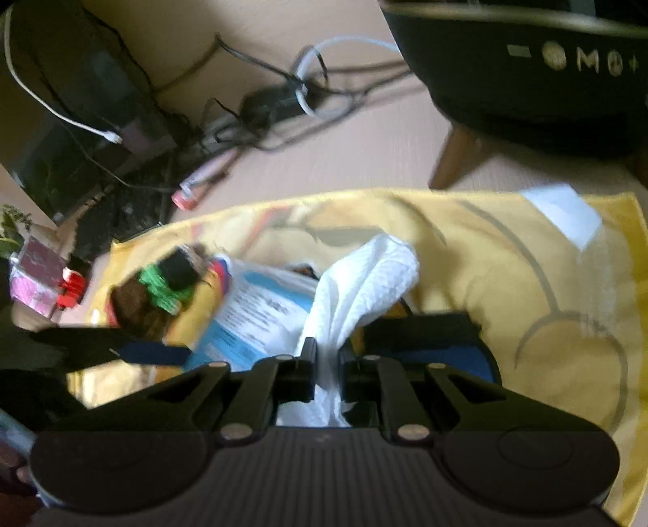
[request] Can you tell how far the spot at pixel 296,25 is from the camera in meters?
[reply] 0.296
[request] camera to the spot at pixel 109,314 longer than camera to the spot at pixel 160,44?
[reply] no
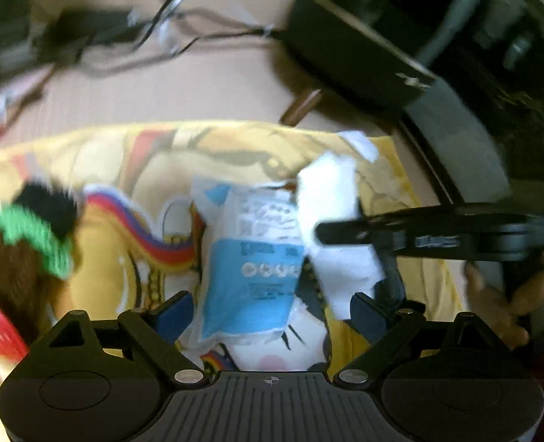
[request] Can you tell how far the spot at pixel 240,27 is from the camera in meters?
[reply] 0.328
[request] camera to the spot at pixel 126,170 longer than camera to the spot at pixel 189,6?
[reply] no
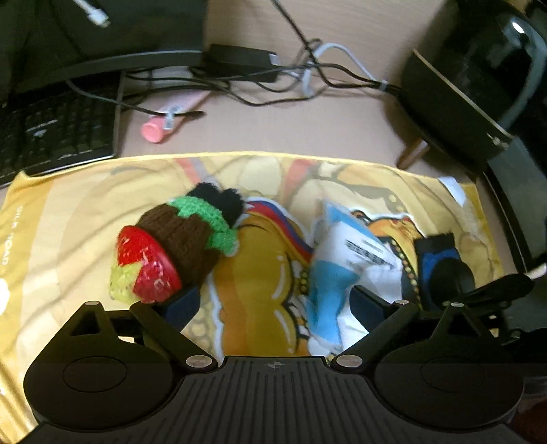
[request] Can you tell how far the spot at pixel 147,94 is from the camera in meters?
[reply] 0.292
[request] camera to the spot at pixel 316,212 longer than camera to the spot at pixel 163,347?
[reply] yes
